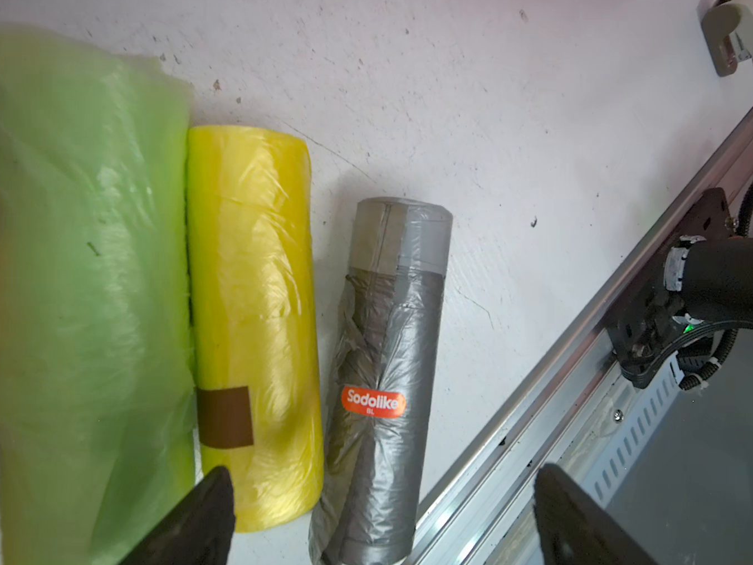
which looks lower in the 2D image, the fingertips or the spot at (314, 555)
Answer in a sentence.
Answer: In the 2D image, the spot at (314, 555) appears lower than the fingertips.
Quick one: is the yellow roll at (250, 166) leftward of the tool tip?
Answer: yes
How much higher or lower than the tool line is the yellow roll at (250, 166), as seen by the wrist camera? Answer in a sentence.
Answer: Jog 2.5 in up.
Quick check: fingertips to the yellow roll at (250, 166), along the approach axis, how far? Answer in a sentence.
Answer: The yellow roll at (250, 166) is 2.5 in ahead.
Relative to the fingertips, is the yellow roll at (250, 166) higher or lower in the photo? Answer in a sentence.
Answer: In the photo, the yellow roll at (250, 166) appears higher than the fingertips.
